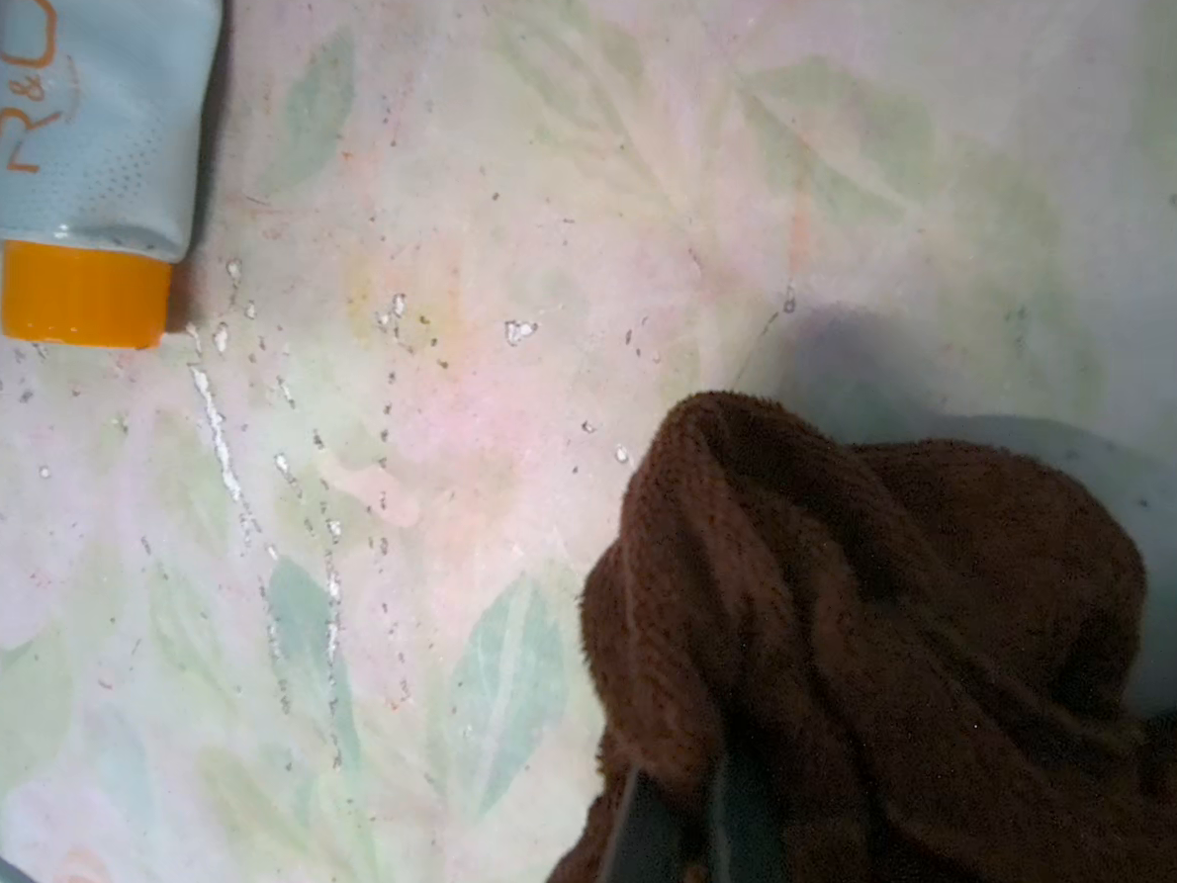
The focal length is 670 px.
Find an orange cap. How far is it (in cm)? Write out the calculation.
Location: (78, 296)
Edge pixels: (78, 345), (89, 250)
Apparent span = sqrt((89 - 78)^2 + (345 - 250)^2) = 96 px
Real span: about 2.0 cm
Depth = focal length * real span / apparent span = 670 * 2.0 / 96 = 14.0 cm
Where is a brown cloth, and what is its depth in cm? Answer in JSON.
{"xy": [790, 642], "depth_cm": 8.0}
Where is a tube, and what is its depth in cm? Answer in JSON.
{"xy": [111, 7], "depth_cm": 14.6}
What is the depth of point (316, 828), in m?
0.162
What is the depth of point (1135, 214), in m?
0.102
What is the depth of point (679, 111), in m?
0.123
